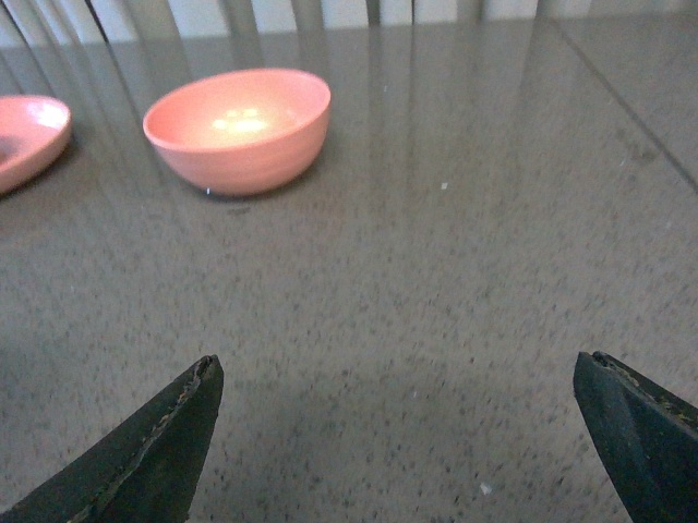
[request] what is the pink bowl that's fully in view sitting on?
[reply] it's sitting on a speckled grey surface.
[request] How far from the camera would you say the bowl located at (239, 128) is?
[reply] 37.3cm
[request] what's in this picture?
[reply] a pink bowl and part of another pink dish sit on a speckled grey surface, with two dark gripper fingers in the foreground.
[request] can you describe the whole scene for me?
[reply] the view looks across a shiny, speckled grey surface that's mostly empty. toward the back left there's a pink bowl, and another pink dish is cut off by the left edge. two dark gripper fingers poke in at the bottom corners, and there's a pale, ridged-looking strip along the top.
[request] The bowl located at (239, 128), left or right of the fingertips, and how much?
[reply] Left 10.4cm
